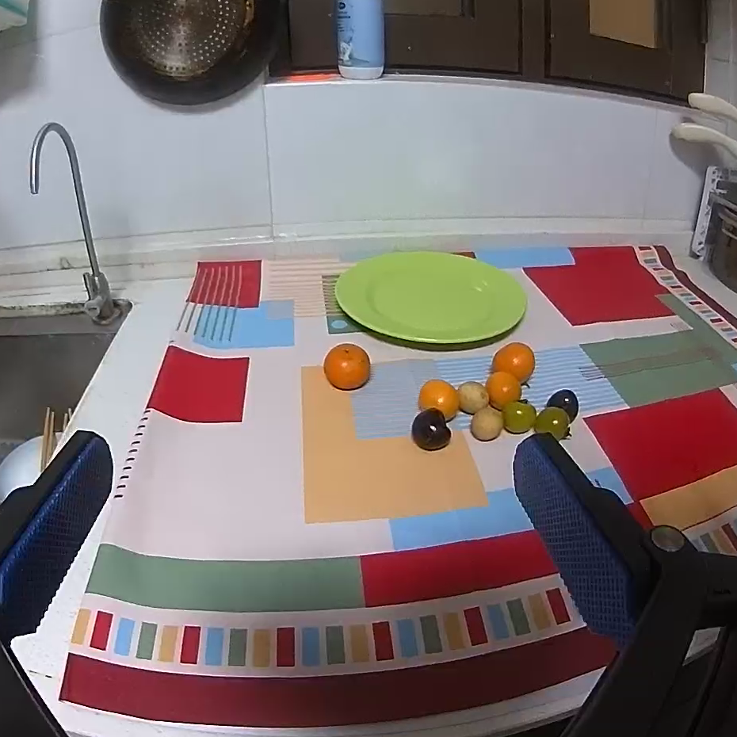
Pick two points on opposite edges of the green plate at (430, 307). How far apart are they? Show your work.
Physical size: about 21.3 cm
Opposite edges: (334, 285), (526, 312)
Apparent size = sqrt((526 - 334)^2 + (312 - 285)^2) = 194 px
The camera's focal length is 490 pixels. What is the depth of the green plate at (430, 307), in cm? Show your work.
Distance = focal length * physical size / apparent size = 490 * 21.3 / 194 = 53.8 cm
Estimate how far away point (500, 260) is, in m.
0.618
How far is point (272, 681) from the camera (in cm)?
19.2
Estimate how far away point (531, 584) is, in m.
0.231
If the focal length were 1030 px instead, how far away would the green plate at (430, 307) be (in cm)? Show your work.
Distance = focal length * physical size / apparent size = 1030 * 21.3 / 194 = 113.1 cm
